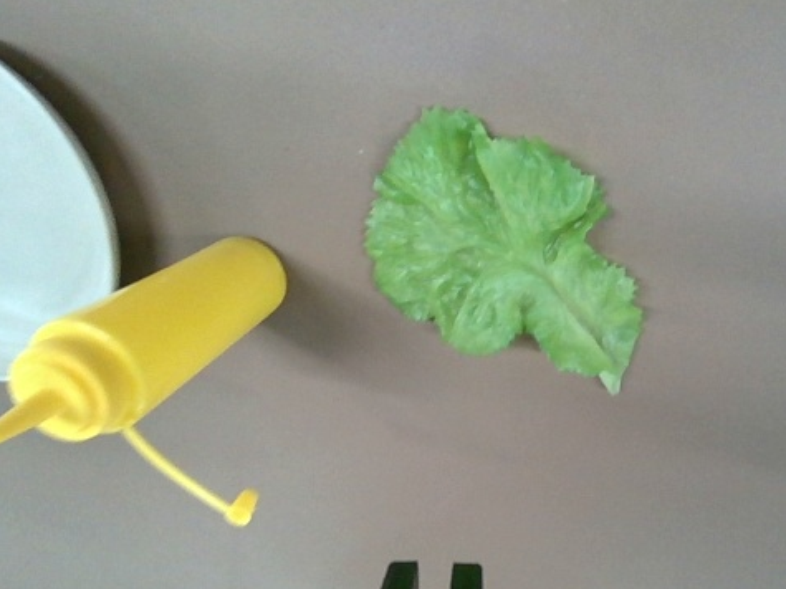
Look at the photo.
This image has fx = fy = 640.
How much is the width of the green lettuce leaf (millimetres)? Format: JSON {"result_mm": 141}
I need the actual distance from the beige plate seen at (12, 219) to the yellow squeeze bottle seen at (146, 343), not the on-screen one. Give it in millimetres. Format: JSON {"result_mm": 188}
